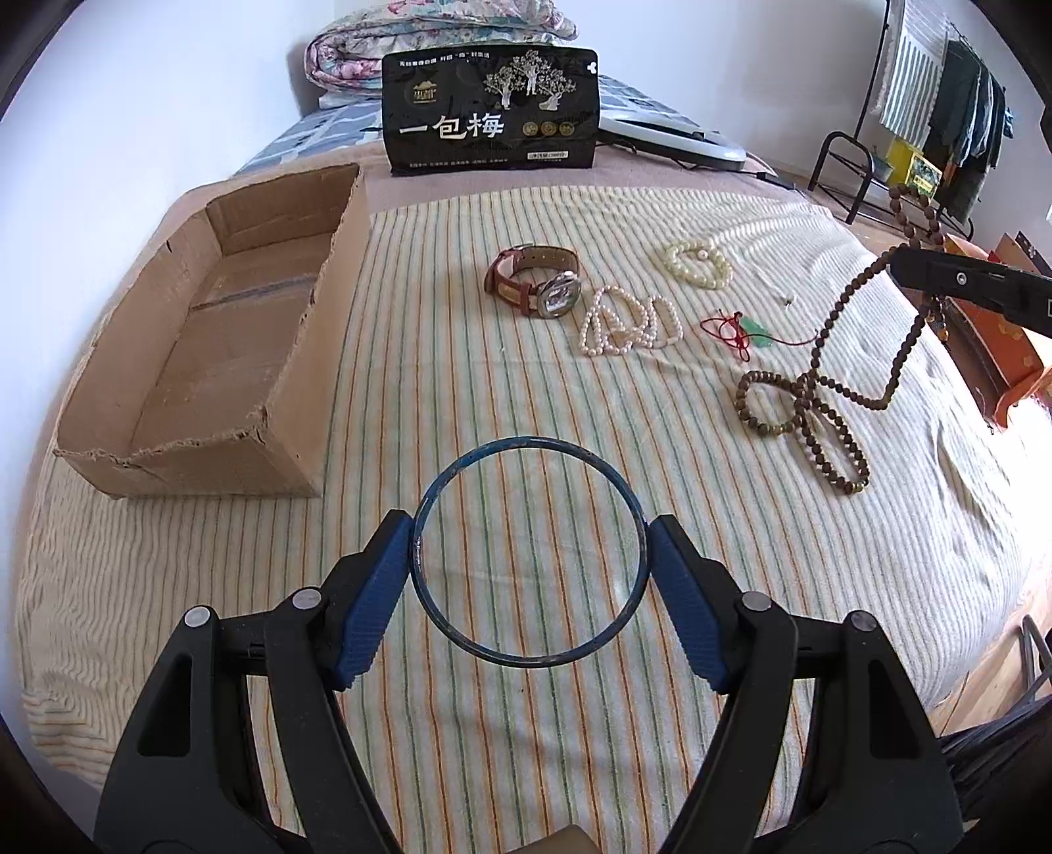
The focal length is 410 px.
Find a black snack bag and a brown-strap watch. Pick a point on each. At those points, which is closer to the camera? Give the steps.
Black snack bag: at (502, 105), depth ≈ 34.5 cm
Brown-strap watch: at (553, 297), depth ≈ 23.5 cm
Comparison: 23.5 < 34.5
Closer to the camera: brown-strap watch
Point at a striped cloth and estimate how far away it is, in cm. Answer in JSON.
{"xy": [477, 757], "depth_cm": 11.2}
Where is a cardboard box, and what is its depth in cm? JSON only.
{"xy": [206, 387], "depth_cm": 19.7}
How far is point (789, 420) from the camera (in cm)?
20.4
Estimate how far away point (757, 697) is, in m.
0.046
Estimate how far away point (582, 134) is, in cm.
37.1
